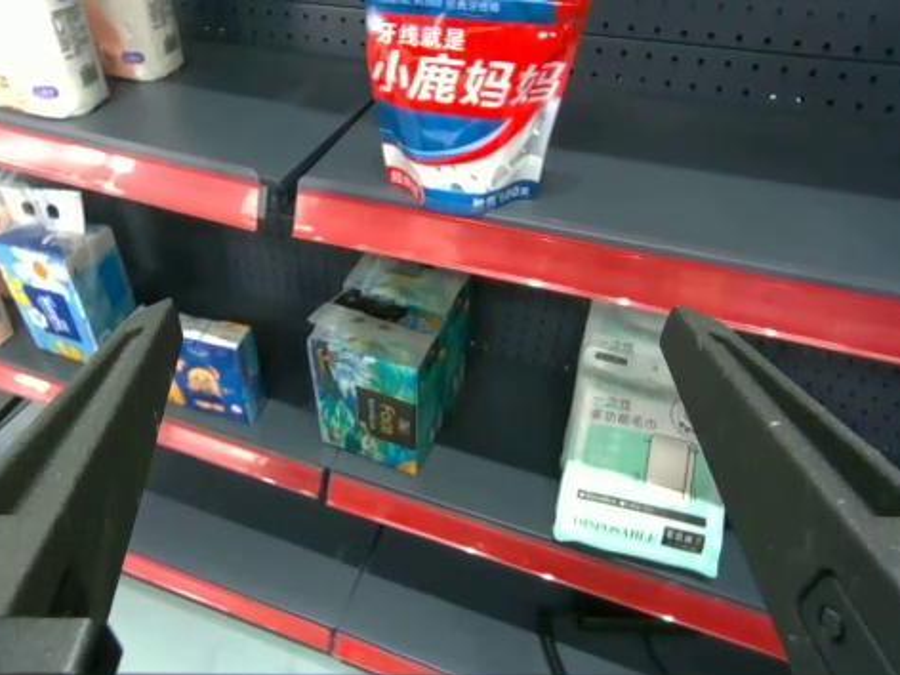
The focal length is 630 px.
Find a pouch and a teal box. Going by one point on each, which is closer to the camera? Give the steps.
Pouch: at (466, 96), depth: about 42.9 cm
Teal box: at (384, 363), depth: about 65.6 cm
Comparison: 42.9 < 65.6
Closer: pouch
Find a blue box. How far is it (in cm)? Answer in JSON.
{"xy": [56, 286], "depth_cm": 78.7}
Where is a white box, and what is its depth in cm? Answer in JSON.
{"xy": [645, 458], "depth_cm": 69.8}
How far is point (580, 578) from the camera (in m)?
0.696
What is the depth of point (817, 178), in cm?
52.1
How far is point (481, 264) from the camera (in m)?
0.479
